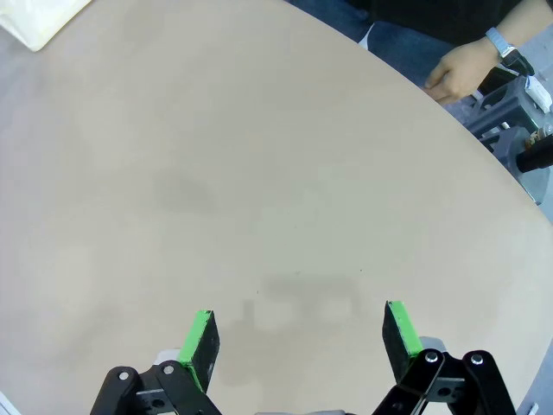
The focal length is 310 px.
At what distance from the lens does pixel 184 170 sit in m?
0.263

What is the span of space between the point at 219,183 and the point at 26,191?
21.5 cm

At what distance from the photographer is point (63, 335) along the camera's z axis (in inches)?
9.48

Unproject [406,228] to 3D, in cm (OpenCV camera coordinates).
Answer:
(12.0, 0.9, 25.5)

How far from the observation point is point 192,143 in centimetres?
26.7

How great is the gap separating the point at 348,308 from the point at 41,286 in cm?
28.9

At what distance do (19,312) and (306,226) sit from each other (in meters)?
0.307

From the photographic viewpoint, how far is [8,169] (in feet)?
0.871

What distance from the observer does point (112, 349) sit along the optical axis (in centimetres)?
23.9

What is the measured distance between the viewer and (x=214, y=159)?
265mm

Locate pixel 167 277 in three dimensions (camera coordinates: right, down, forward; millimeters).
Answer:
(-84, 49, 249)

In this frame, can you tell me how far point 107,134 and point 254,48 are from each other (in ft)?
0.546

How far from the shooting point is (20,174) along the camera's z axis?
10.40 inches

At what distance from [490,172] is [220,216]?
0.269 m

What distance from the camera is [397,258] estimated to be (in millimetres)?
251

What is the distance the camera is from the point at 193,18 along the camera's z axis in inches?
11.34

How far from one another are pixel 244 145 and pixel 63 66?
0.813 feet

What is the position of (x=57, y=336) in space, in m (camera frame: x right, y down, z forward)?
(-0.204, 0.115, 0.240)
